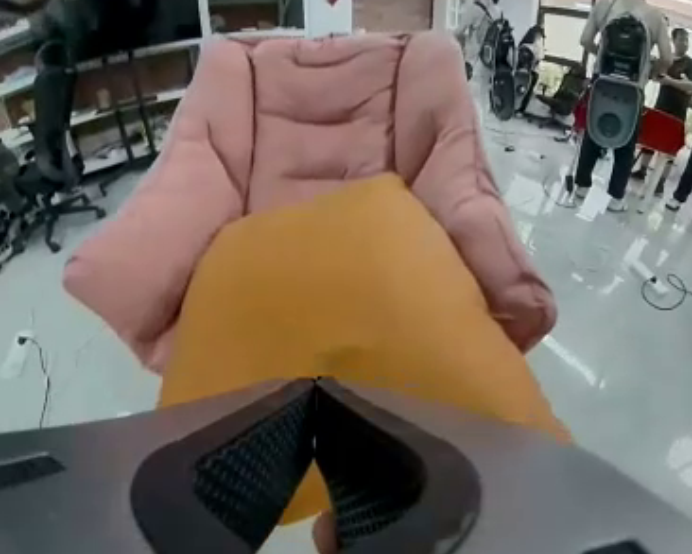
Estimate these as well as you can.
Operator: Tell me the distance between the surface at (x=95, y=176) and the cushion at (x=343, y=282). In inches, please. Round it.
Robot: I'd say 108 inches.
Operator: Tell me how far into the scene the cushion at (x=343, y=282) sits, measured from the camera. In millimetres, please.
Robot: It's roughly 269 millimetres from the lens.
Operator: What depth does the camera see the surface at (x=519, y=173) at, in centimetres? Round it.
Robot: Close to 211 centimetres.
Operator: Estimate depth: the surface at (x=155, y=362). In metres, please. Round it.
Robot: I'd estimate 0.35 metres.
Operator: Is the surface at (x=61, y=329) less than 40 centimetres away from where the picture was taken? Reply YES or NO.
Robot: NO
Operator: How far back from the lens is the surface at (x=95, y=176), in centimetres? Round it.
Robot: That's 181 centimetres.
